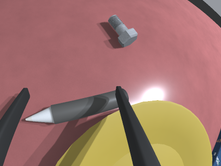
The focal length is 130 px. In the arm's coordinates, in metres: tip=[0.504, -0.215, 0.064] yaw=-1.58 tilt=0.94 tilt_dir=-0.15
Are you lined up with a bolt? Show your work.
Bolt: pixel (121, 31)
Going straight down, the gripper lands at: (69, 98)
Error right in the image ~ 0.063 m
Error up in the image ~ 0.084 m
Image right, in the arm's axes = (cos(yaw), sin(yaw)) = (cos(-1.58), sin(-1.58)) = (-0.009, -1.000)
Image up, in the arm's axes = (-sin(yaw), cos(yaw)) = (1.000, -0.009)
Move = error right * image right + error up * image up = 0.063 * (-0.009, -1.000) + 0.084 * (1.000, -0.009) = (0.083, -0.064) m
Target = tip + move = (0.504, -0.215) + (0.083, -0.064) = (0.587, -0.279) m
Distance to move = sqrt(0.083**2 + (-0.064)**2) = 0.105 m
Lined up (within 0.02 m)? 0.105 >= 0.02, so no
